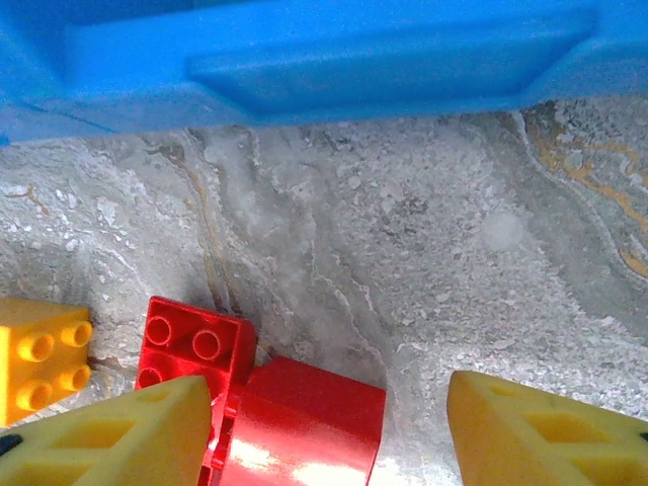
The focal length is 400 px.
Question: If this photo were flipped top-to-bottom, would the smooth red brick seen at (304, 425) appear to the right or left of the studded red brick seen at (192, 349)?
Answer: right

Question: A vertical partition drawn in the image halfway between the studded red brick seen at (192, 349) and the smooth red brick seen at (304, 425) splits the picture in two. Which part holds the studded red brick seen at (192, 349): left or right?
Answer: left

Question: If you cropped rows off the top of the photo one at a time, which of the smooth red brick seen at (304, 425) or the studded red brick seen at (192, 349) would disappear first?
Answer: the studded red brick

